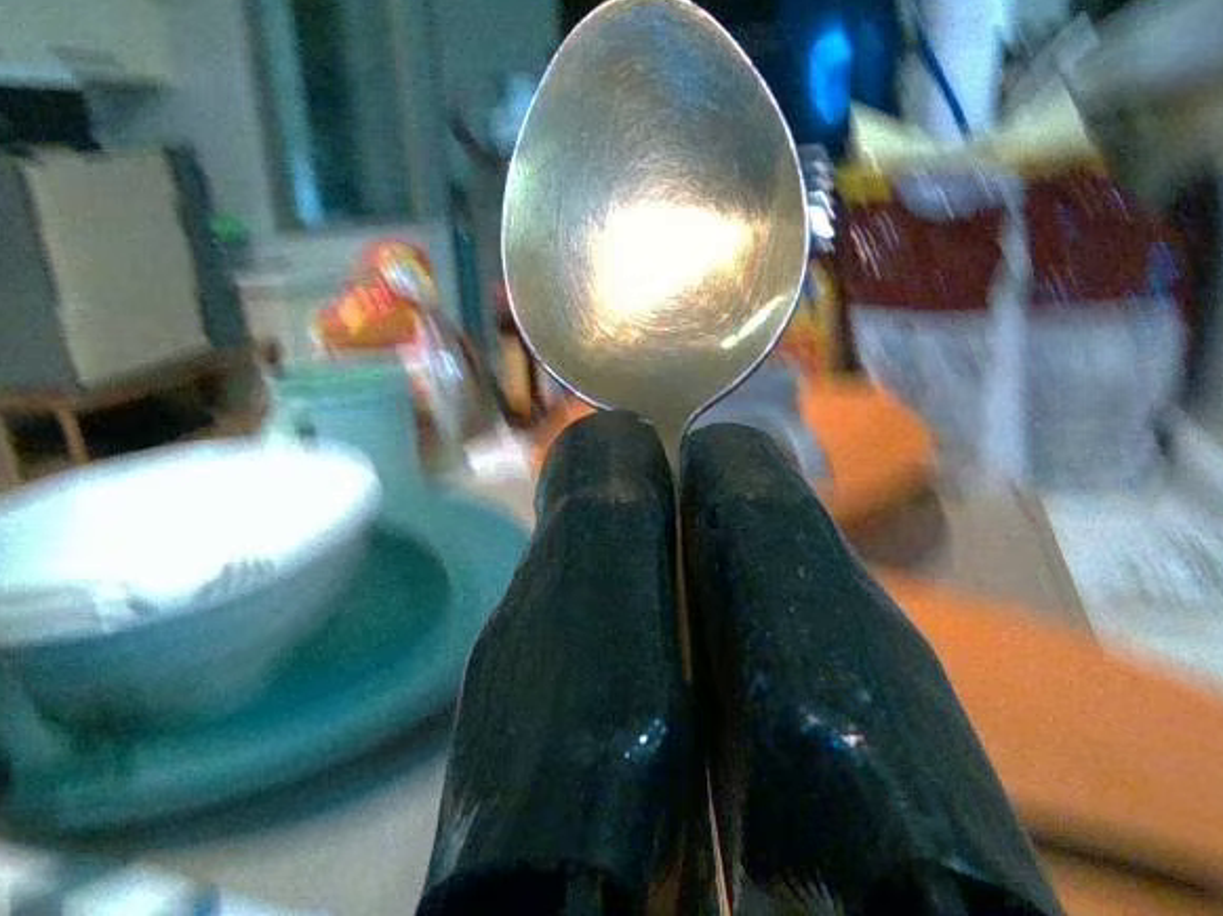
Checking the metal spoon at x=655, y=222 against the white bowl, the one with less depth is the metal spoon.
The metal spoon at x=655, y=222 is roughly 0.048 m across.
